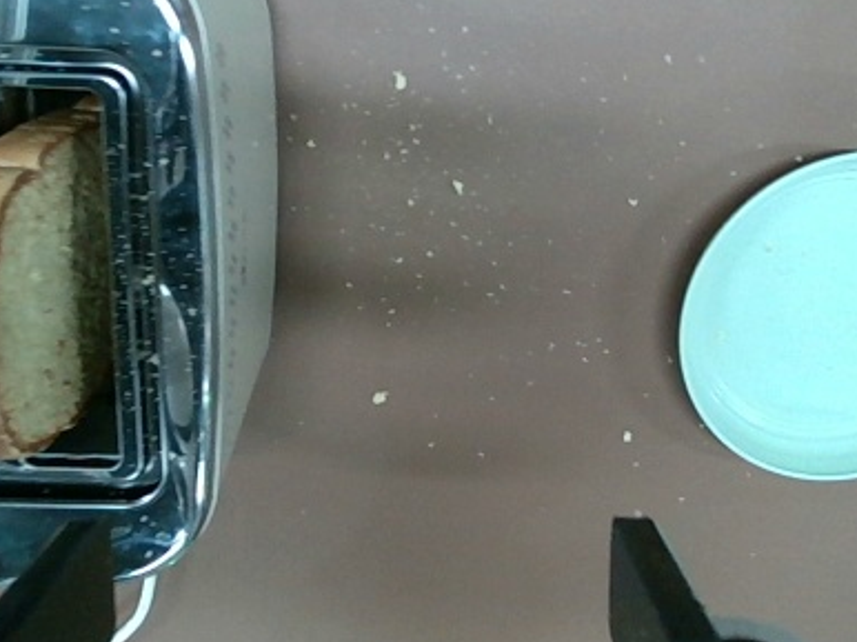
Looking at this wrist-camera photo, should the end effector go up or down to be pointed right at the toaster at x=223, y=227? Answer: up
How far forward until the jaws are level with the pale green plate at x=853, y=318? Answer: roughly 33.5 centimeters
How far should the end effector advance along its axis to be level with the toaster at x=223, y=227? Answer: roughly 14.4 centimeters
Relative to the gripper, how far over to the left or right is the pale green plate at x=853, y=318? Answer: right 26.4 centimeters
